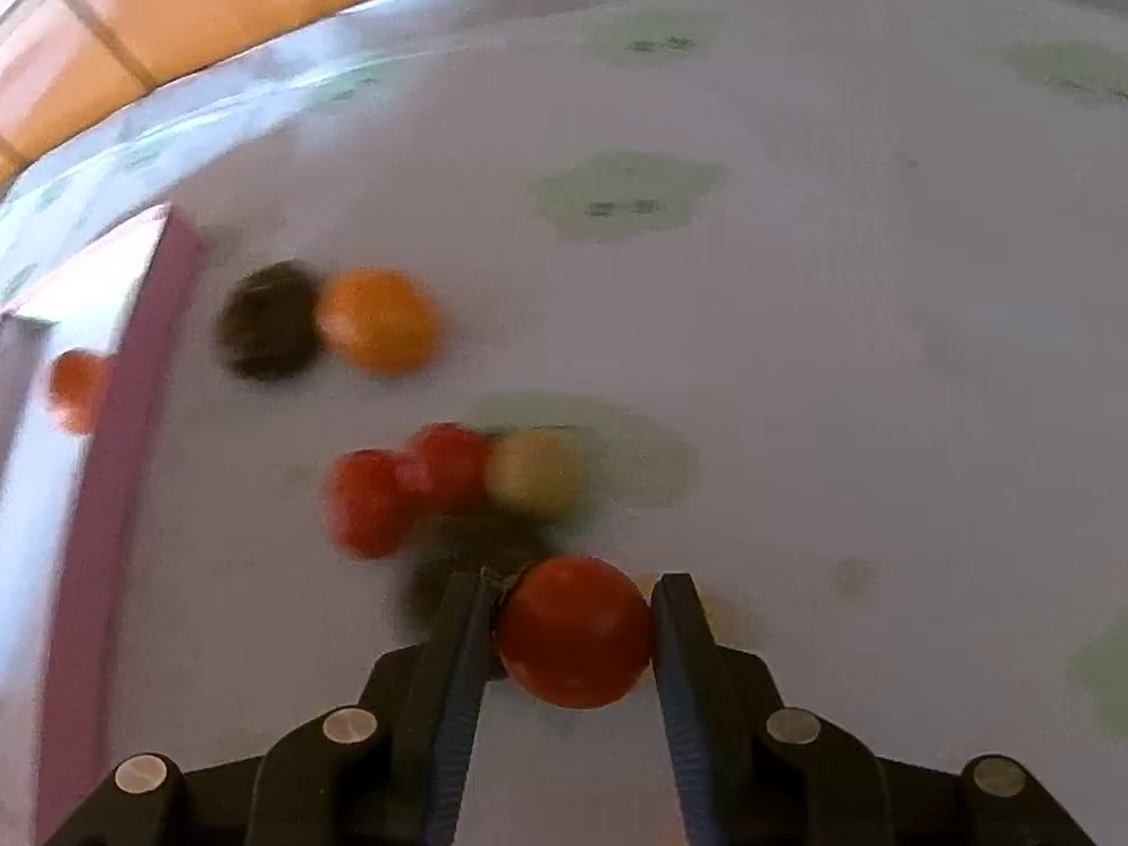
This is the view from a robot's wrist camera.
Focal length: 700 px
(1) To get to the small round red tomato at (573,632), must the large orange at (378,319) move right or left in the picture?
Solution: right
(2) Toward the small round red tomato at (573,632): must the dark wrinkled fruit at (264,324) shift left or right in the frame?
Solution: right
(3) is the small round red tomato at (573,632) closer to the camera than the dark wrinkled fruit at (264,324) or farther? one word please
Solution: closer
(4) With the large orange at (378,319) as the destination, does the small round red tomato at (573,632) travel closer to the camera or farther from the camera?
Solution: farther
